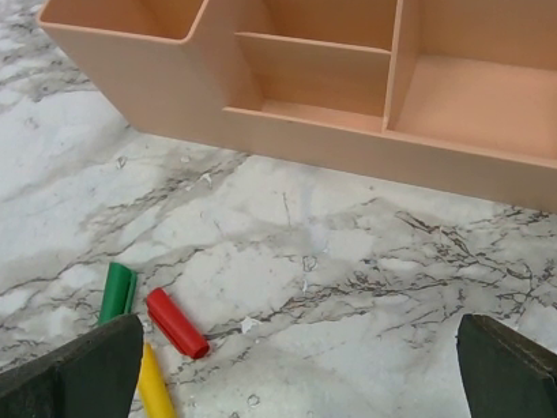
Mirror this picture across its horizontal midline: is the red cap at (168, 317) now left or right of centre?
left
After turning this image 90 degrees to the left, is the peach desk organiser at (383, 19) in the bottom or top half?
top
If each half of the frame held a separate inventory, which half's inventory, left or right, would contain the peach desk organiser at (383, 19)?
right
